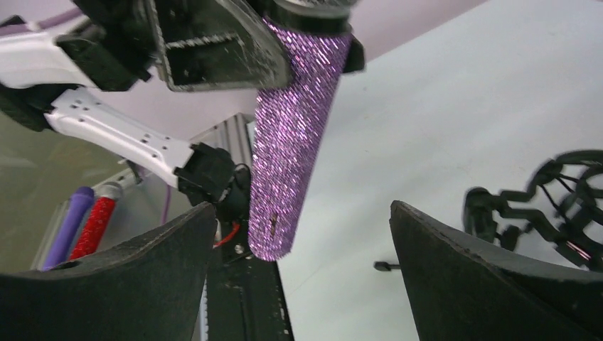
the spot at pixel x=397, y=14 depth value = 71 cm
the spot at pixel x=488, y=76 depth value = 54 cm
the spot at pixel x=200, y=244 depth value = 12 cm
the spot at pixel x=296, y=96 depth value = 14 cm
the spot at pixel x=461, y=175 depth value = 44 cm
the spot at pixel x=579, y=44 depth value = 50 cm
